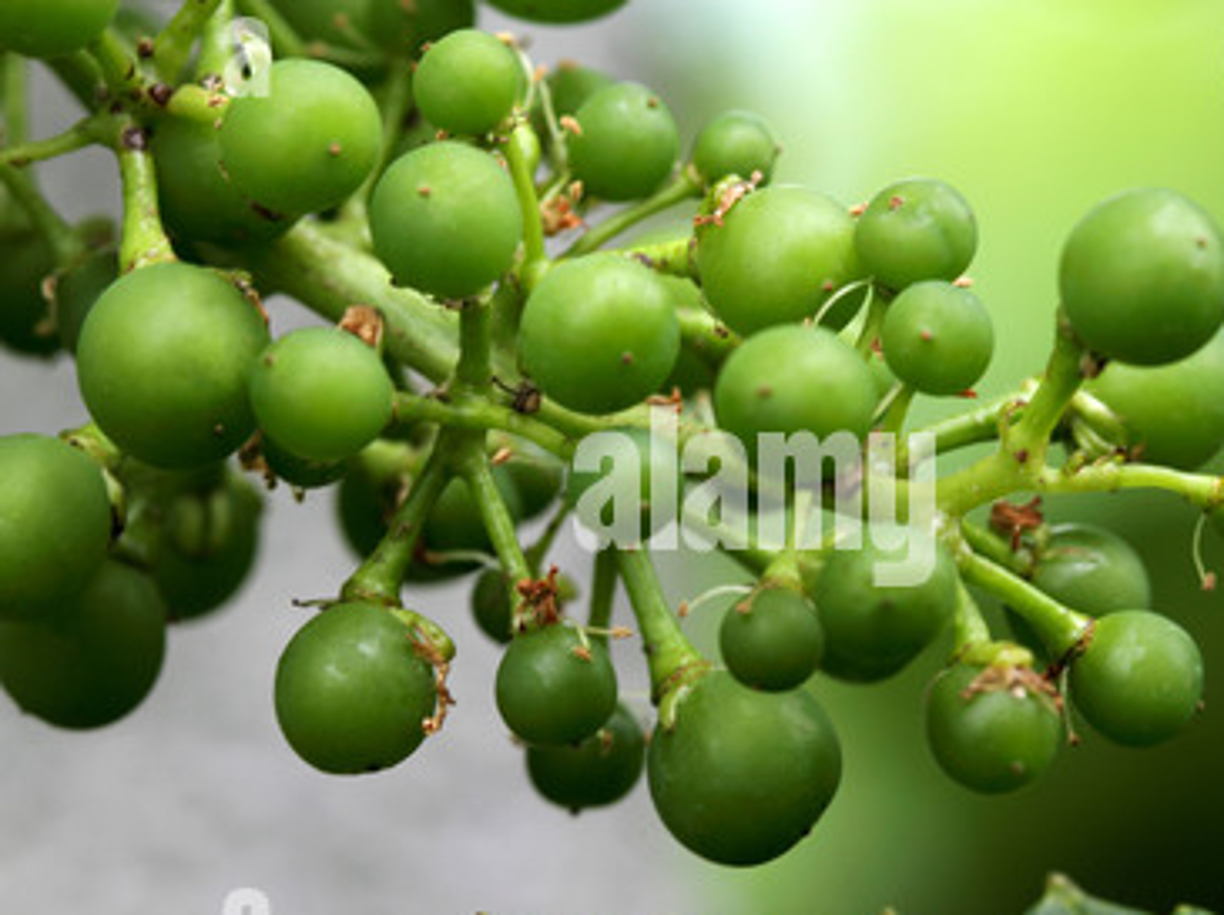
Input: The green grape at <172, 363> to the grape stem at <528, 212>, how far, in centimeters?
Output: 2.3 centimeters
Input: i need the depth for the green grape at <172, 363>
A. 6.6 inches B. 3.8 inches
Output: A.
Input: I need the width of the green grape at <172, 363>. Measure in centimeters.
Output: 1.1 centimeters
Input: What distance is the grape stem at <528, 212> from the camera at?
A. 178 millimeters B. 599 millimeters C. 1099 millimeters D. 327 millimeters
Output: A.
